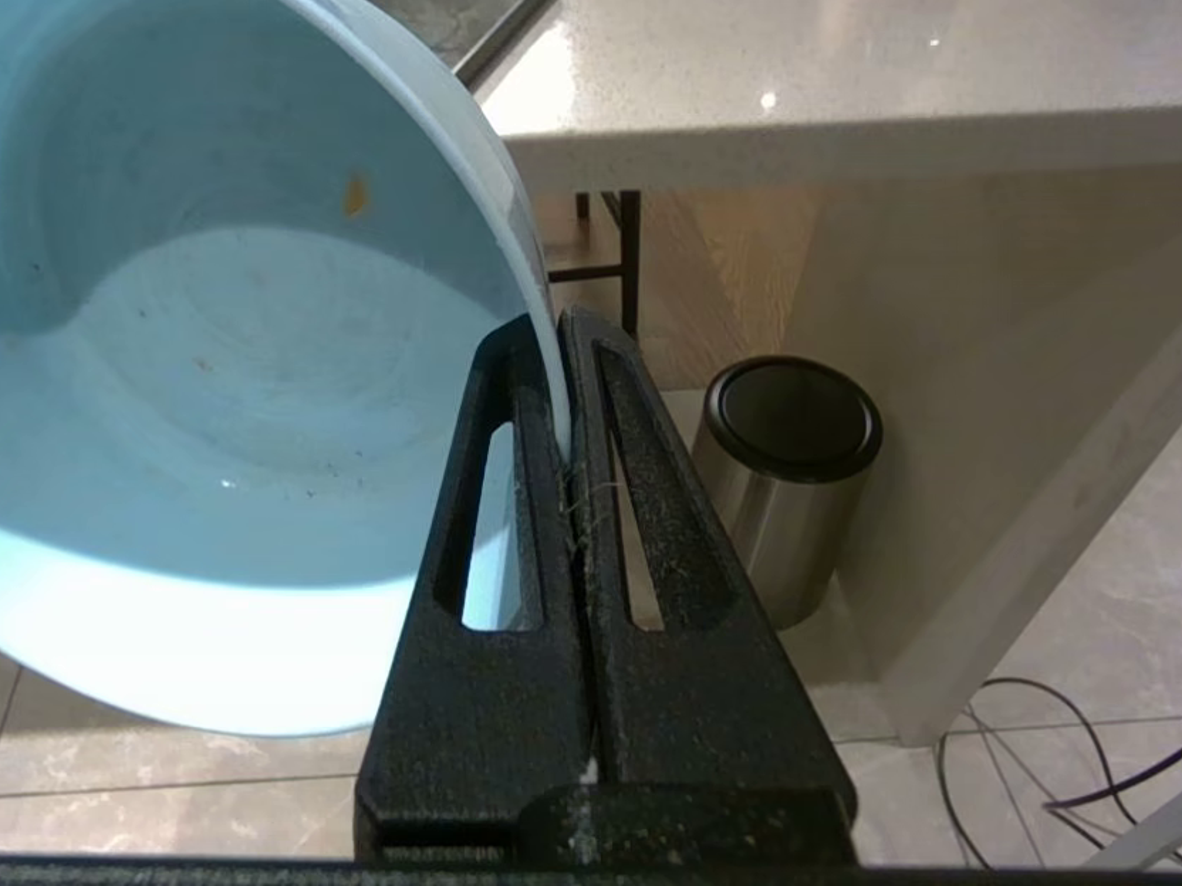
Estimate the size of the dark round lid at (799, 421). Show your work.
Actual size ≈ 20.0 cm
Edges: (708, 395), (880, 444)
Size in pixels = √((880 − 708)² + (444 − 395)²) = 179 px
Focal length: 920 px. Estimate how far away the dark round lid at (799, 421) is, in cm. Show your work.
Depth = focal length × actual size / size in pixels = 920 × 20.0 / 179 = 102.8 cm
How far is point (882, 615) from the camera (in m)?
1.137
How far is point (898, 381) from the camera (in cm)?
105.3
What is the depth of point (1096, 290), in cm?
72.8
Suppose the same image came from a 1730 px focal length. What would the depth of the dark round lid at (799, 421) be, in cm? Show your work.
Depth = focal length × actual size / size in pixels = 1730 × 20.0 / 179 = 193.3 cm
